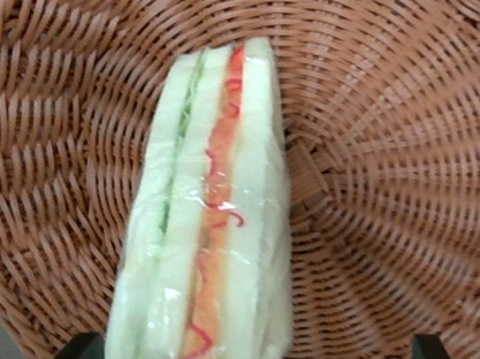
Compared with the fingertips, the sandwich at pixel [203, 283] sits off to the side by 2.0 centimeters left.
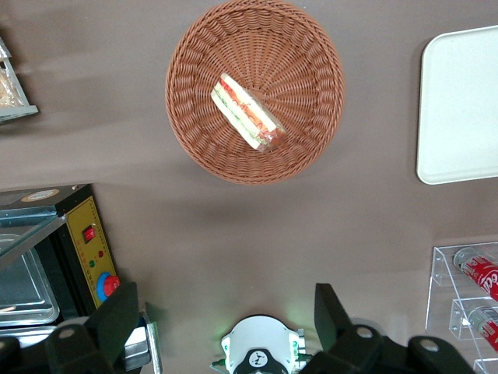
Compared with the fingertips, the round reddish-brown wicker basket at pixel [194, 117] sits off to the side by 8.7 centimeters left.
